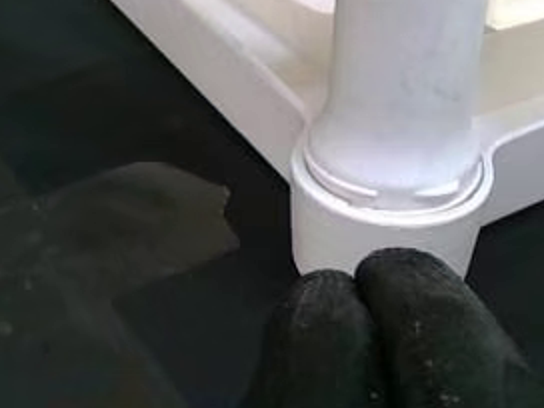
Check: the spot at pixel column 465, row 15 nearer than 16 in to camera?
yep
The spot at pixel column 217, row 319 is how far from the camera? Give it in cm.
19.9 cm
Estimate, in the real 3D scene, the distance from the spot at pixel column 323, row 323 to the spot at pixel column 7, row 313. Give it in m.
0.142 m
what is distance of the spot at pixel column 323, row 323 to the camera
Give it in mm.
77 mm
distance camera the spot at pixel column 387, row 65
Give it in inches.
6.5 in
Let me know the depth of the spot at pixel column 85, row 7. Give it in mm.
335 mm
